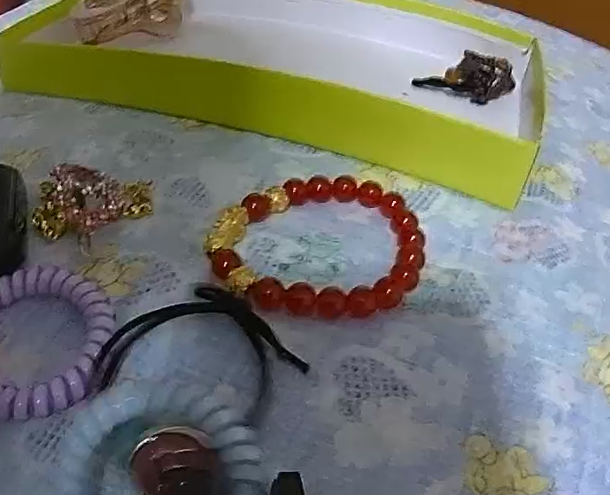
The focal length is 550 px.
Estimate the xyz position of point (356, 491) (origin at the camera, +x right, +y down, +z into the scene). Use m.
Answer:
(0.014, 0.059, 0.124)

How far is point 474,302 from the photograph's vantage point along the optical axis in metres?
0.175

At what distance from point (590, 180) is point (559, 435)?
0.153 meters

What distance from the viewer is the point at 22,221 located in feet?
0.580

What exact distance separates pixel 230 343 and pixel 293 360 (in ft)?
0.063

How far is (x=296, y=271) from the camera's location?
177 millimetres

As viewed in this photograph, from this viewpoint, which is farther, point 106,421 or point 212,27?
point 212,27

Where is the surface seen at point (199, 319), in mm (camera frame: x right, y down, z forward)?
(-31, 21, 159)

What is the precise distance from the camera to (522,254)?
19.5 centimetres

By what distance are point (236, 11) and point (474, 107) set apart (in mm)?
177

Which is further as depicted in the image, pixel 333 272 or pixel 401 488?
pixel 333 272

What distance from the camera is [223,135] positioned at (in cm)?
23.4

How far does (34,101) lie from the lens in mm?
259

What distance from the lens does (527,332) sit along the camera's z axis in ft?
0.549

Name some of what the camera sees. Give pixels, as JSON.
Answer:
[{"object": "red bead bracelet", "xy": [320, 247]}, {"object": "blue coil hair tie", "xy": [238, 467]}]

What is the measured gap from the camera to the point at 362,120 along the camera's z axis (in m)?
0.214

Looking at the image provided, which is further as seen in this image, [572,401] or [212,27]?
[212,27]

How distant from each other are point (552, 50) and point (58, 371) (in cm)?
40.9
